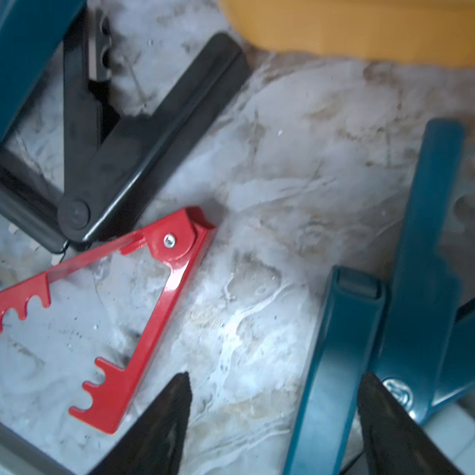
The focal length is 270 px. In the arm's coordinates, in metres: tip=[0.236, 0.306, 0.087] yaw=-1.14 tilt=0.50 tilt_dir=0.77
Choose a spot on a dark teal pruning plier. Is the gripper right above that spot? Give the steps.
Dark teal pruning plier: pixel (337, 361)
Going straight down, the gripper lands at: (297, 323)
Error right in the image: about 0.023 m
Error up in the image: about -0.006 m
Image right, in the arm's axes = (cos(yaw), sin(yaw)) = (cos(-1.14), sin(-1.14)) = (0.418, -0.909)
Image up, in the arm's axes = (-sin(yaw), cos(yaw)) = (0.909, 0.418)
Move = error right * image right + error up * image up = 0.023 * (0.418, -0.909) + (-0.006) * (0.909, 0.418) = (0.004, -0.023) m
New position = tip + move = (0.236, 0.306) + (0.004, -0.023) = (0.240, 0.283) m
Length of the move = sqrt(0.004^2 + (-0.023)^2) = 0.023 m
Lined up (within 0.02 m)? 0.023 >= 0.02, so no
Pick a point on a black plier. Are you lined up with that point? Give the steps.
Black plier: pixel (131, 152)
Going straight down, the gripper lands at: (297, 323)
Error right in the image: about -0.091 m
Error up in the image: about 0.094 m
Image right, in the arm's axes = (cos(yaw), sin(yaw)) = (cos(-1.14), sin(-1.14)) = (0.418, -0.909)
Image up, in the arm's axes = (-sin(yaw), cos(yaw)) = (0.909, 0.418)
Move = error right * image right + error up * image up = -0.091 * (0.418, -0.909) + 0.094 * (0.909, 0.418) = (0.047, 0.122) m
New position = tip + move = (0.236, 0.306) + (0.047, 0.122) = (0.283, 0.428) m
Length of the move = sqrt(0.047^2 + 0.122^2) = 0.131 m
Lined up (within 0.02 m)? 0.131 >= 0.02, so no
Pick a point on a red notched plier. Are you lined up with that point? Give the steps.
Red notched plier: pixel (170, 242)
Going straight down, the gripper lands at: (297, 323)
Error right in the image: about -0.068 m
Error up in the image: about 0.047 m
Image right, in the arm's axes = (cos(yaw), sin(yaw)) = (cos(-1.14), sin(-1.14)) = (0.418, -0.909)
Image up, in the arm's axes = (-sin(yaw), cos(yaw)) = (0.909, 0.418)
Move = error right * image right + error up * image up = -0.068 * (0.418, -0.909) + 0.047 * (0.909, 0.418) = (0.014, 0.081) m
New position = tip + move = (0.236, 0.306) + (0.014, 0.081) = (0.250, 0.387) m
Length of the move = sqrt(0.014^2 + 0.081^2) = 0.082 m
Lined up (within 0.02 m)? 0.082 >= 0.02, so no
